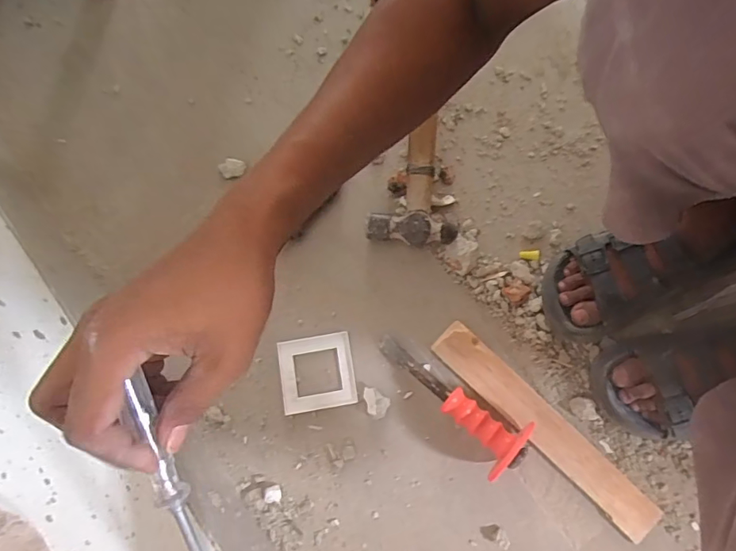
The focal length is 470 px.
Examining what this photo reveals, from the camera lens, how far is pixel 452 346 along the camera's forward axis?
1.848 ft

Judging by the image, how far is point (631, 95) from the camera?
18.0 centimetres

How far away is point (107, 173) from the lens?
656 millimetres

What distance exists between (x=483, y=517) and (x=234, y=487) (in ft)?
0.942

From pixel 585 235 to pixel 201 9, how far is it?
610 mm

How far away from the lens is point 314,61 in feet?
2.220

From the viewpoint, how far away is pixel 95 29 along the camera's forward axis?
705 millimetres

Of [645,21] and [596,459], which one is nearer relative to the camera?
[645,21]

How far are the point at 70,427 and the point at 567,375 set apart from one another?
19.25 inches

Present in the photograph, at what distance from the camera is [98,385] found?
0.222 m

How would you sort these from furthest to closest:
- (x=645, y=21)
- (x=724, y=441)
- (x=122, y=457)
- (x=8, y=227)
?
(x=8, y=227)
(x=724, y=441)
(x=122, y=457)
(x=645, y=21)

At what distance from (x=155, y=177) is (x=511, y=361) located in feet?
1.704

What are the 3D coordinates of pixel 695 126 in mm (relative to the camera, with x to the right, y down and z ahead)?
(128, -58, 175)

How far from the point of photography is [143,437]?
0.257 m

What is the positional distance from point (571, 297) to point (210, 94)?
0.544 m

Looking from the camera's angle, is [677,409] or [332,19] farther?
[332,19]

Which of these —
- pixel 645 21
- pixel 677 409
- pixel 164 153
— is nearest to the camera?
pixel 645 21

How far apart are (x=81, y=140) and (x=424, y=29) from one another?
0.551 m

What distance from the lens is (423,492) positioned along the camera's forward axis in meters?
0.533

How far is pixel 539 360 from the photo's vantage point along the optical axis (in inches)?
21.35

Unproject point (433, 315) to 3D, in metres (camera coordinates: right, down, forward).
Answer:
(0.084, 0.050, 0.583)

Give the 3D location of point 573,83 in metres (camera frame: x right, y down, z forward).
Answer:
(0.291, -0.269, 0.646)

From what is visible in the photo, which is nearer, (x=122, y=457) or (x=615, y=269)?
(x=122, y=457)
